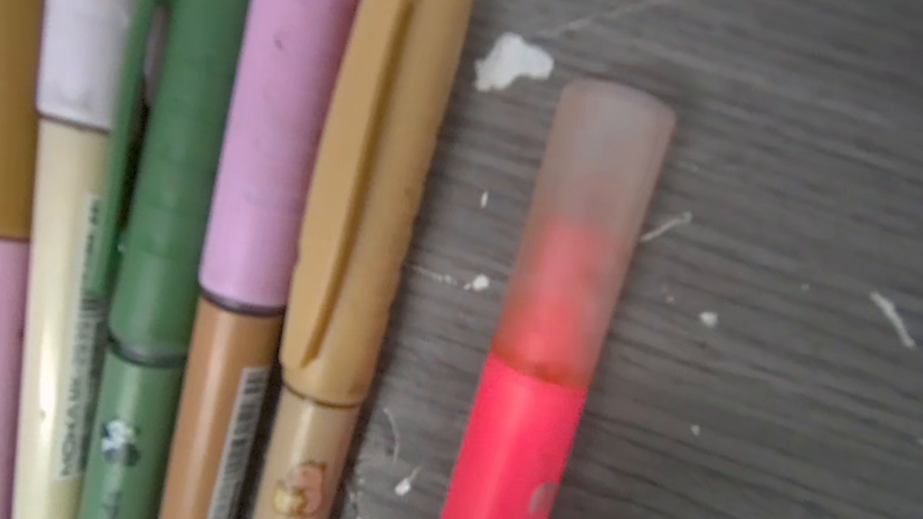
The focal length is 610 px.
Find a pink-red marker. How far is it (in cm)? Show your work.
Pixel: (610, 123)
Endpoints: (456, 466), (553, 497)
Apparent span = sqrt((553 - 456)^2 + (497 - 466)^2) = 102 px
Real span: about 1.4 cm
Depth = focal length * real span / apparent span = 610 * 1.4 / 102 = 8.4 cm
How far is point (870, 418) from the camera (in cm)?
8.9
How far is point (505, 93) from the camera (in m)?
0.09
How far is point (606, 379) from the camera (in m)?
0.09
